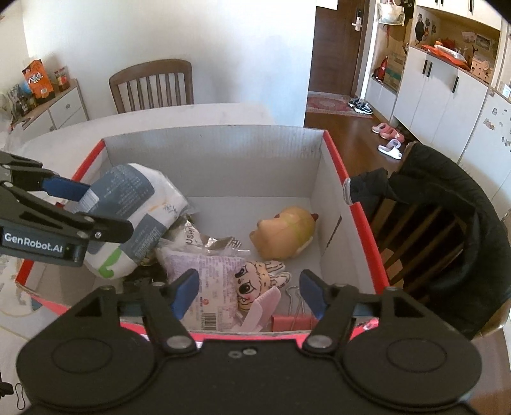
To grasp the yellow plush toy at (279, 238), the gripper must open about 4.6 centimeters.
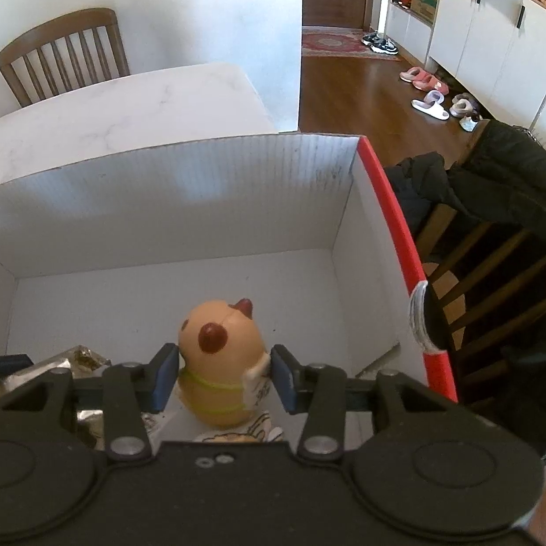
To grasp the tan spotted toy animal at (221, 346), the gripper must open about 3.4 centimeters.
